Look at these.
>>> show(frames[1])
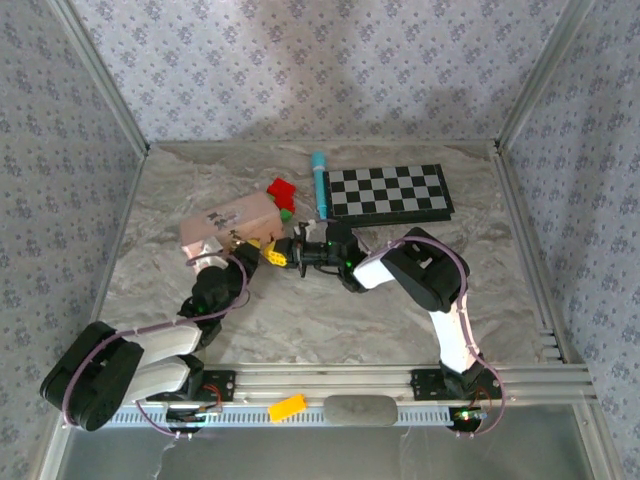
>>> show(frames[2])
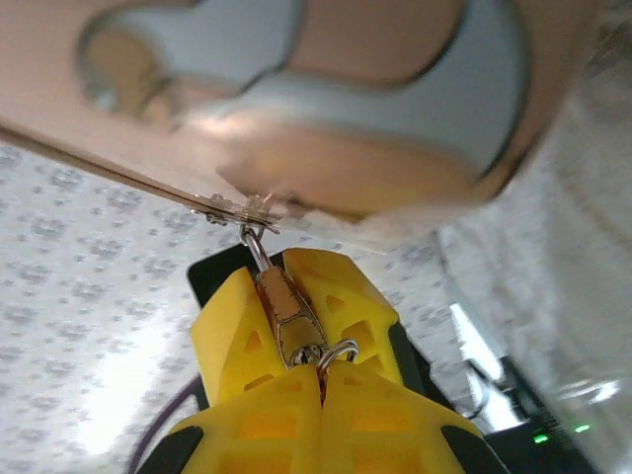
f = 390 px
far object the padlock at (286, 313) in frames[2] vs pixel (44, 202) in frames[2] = Pixel (44, 202) in frames[2]
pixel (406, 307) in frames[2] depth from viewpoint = 63.1 centimeters
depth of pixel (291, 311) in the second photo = 9.8 centimeters
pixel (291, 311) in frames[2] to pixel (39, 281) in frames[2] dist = 67.9 centimeters
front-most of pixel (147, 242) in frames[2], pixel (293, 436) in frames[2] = Pixel (293, 436) in frames[2]
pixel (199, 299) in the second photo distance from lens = 19.1 centimeters
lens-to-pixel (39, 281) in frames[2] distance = 61.3 centimeters
